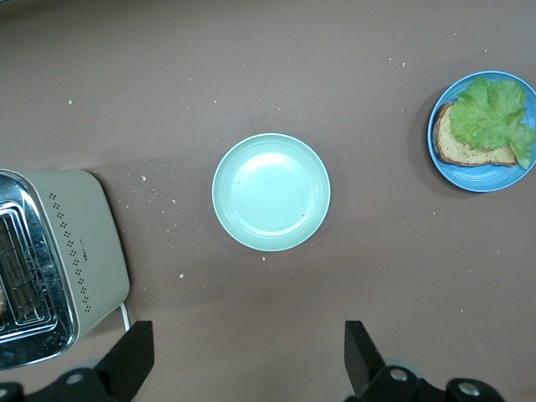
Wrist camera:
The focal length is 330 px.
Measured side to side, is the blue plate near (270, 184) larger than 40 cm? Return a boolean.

False

